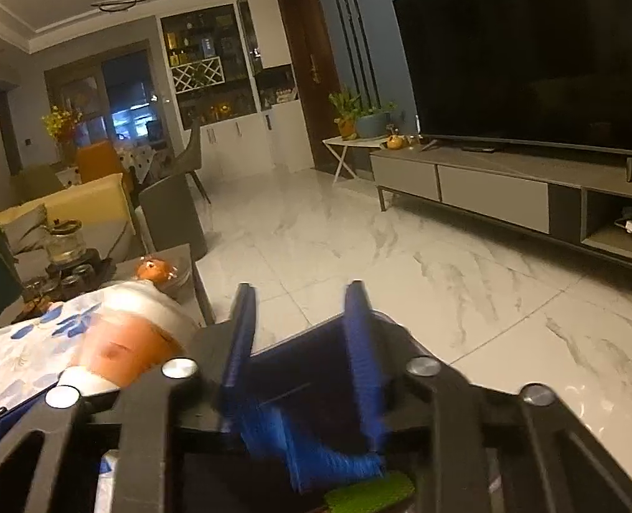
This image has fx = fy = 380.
In the depth comparison of the point at x=539, y=44 and the point at x=393, y=135, the closer one is the point at x=539, y=44.
Looking through the camera, the point at x=603, y=347 is about 864 millimetres away.
The camera sees the point at x=422, y=33 at a depth of 1744 millimetres.
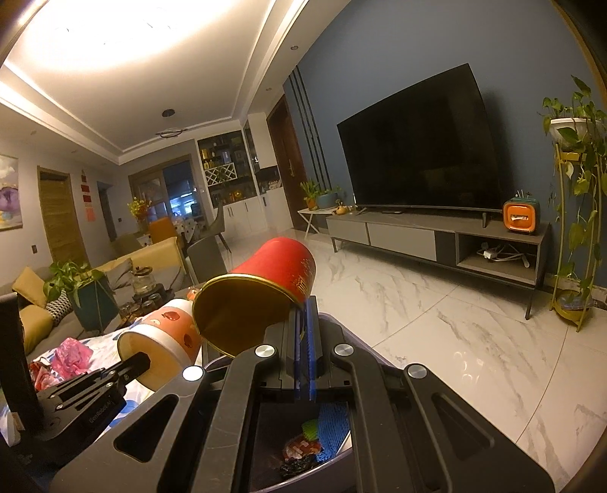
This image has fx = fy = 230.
In the depth comparison of the point at x=425, y=128 and the point at x=301, y=226, the closer one is the point at x=425, y=128.
Looking through the camera, the point at x=242, y=214 is about 4921 millimetres away.
The camera sees the point at x=358, y=187 at a depth of 2118 millimetres.
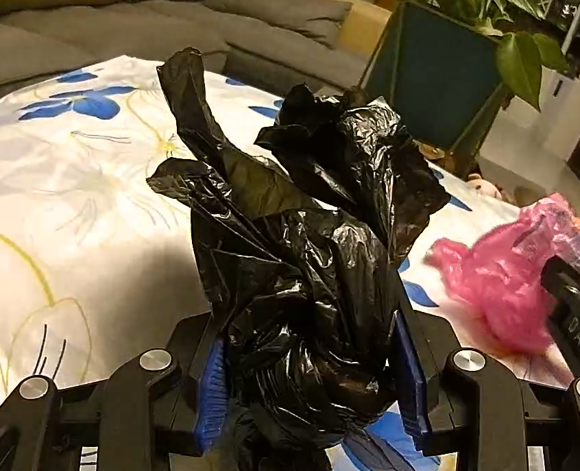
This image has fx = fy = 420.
In the depth comparison of the point at x=548, y=251 and the point at x=263, y=376, the closer one is the point at x=263, y=376.
Looking through the camera, the point at x=246, y=74 is about 1387 millimetres away.
The camera sees the point at x=292, y=426 at a depth of 89 millimetres.
